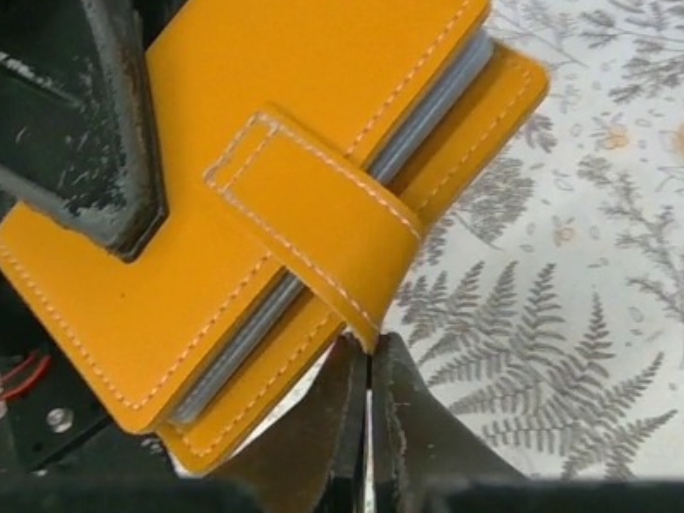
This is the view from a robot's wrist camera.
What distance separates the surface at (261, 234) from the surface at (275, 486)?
The vector from the surface at (261, 234) to the surface at (275, 486) has a length of 6.3 cm.

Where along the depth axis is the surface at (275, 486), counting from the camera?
Along the camera's viewing axis, the surface at (275, 486) is 7.5 cm out.

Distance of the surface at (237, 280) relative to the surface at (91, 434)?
Measured in 3D, the distance from the surface at (91, 434) to the surface at (237, 280) is 33.2 cm.

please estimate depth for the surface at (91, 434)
The surface at (91, 434) has a depth from the camera of 42.5 cm.

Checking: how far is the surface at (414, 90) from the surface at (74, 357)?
The segment joining the surface at (414, 90) and the surface at (74, 357) has a length of 8.2 cm.

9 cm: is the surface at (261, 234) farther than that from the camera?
Yes.

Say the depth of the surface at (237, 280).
In this image, the depth of the surface at (237, 280) is roughly 13.2 cm.

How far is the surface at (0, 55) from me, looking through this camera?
From where the picture was taken, the surface at (0, 55) is about 17.1 cm away.

